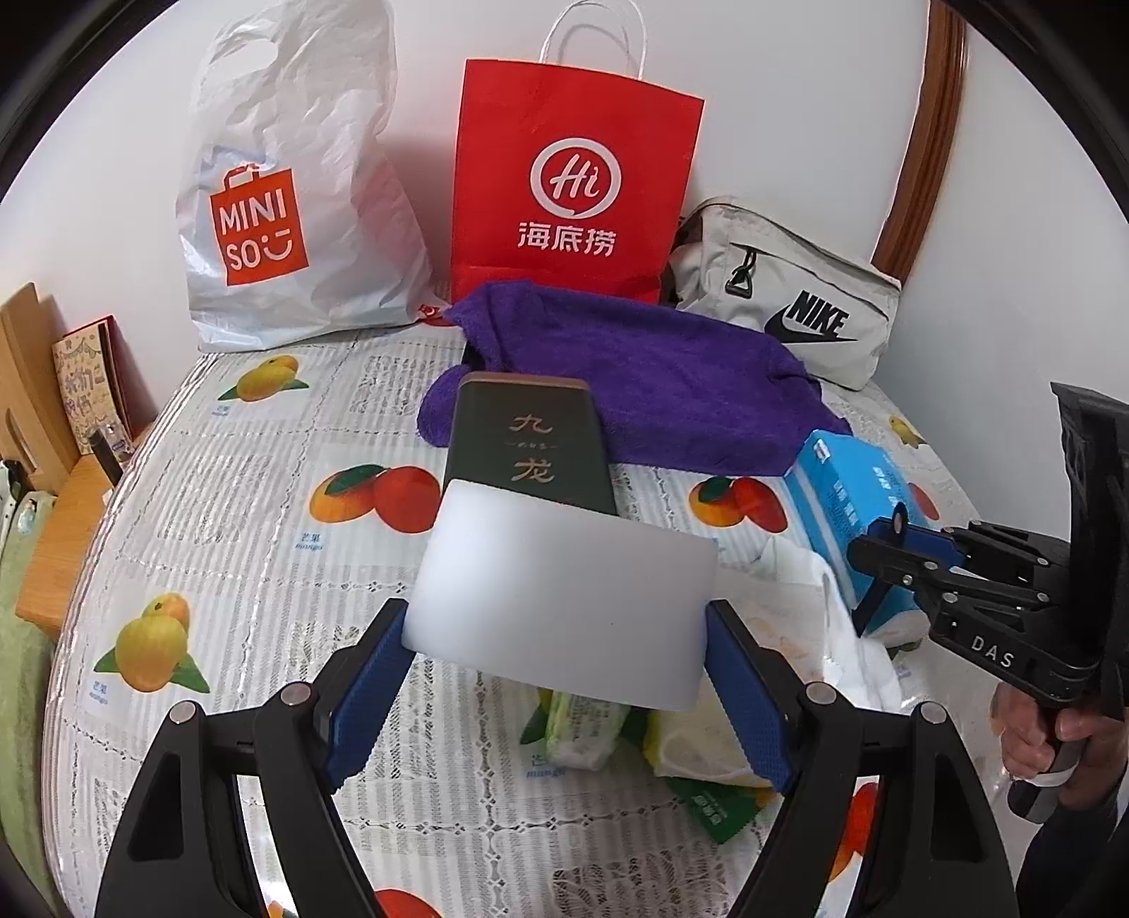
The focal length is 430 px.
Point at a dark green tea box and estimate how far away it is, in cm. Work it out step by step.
Pixel: (528, 445)
Opposite edges: (451, 424), (606, 450)
Size in the image = sqrt((606 - 451)**2 + (450 - 424)**2) = 157 px
True size ~ 7.9 cm
Distance from the camera = focal length * true size / size in the image = 430 * 7.9 / 157 = 21.6 cm
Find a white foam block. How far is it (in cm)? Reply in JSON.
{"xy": [564, 599], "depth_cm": 10.5}
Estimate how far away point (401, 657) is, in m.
0.098
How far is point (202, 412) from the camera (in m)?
0.269
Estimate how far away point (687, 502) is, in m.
0.288
